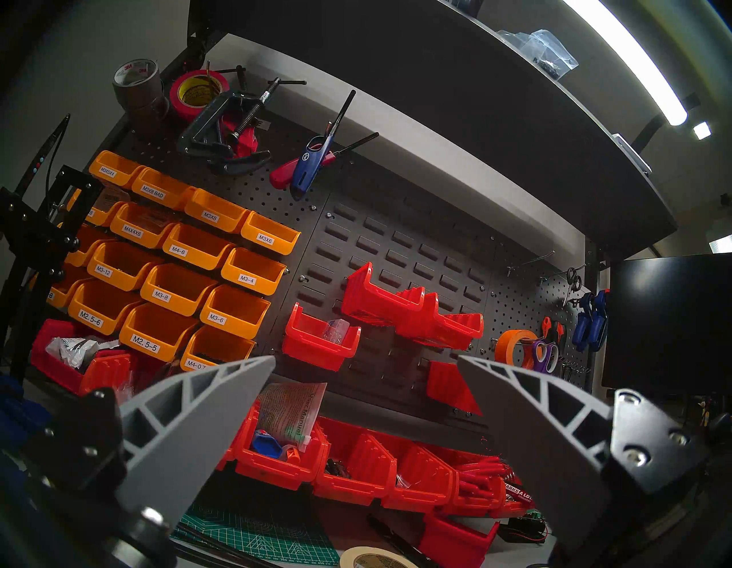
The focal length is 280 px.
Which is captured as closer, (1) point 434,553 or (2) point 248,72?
(1) point 434,553

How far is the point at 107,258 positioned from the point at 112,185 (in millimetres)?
126

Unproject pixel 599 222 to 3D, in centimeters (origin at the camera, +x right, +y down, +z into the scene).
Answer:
(75.8, -20.4, 79.5)

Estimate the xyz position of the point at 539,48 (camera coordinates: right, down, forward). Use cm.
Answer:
(35.8, -48.6, 45.4)

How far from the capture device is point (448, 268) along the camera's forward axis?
0.67m

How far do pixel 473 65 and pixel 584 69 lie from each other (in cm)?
79.2

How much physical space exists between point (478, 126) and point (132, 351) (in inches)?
34.43

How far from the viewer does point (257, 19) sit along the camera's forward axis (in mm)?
539

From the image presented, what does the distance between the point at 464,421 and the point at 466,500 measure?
0.24 m

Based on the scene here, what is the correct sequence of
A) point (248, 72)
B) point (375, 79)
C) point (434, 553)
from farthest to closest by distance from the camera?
1. point (248, 72)
2. point (375, 79)
3. point (434, 553)

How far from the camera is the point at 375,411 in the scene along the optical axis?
0.55 m

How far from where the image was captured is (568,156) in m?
0.64

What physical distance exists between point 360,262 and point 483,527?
0.64 meters

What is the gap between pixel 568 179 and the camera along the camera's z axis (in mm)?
705

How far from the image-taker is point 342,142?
2.537 feet

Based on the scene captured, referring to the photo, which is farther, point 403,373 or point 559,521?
point 403,373

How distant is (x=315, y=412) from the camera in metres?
0.39

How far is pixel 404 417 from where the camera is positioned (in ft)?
1.88

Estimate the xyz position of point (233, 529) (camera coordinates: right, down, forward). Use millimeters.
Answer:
(-172, 317, 298)

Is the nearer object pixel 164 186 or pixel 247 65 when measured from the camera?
pixel 164 186

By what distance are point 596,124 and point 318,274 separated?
2.333 feet

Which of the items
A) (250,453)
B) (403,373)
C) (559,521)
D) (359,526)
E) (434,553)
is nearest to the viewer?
(559,521)

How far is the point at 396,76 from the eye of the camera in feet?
2.01
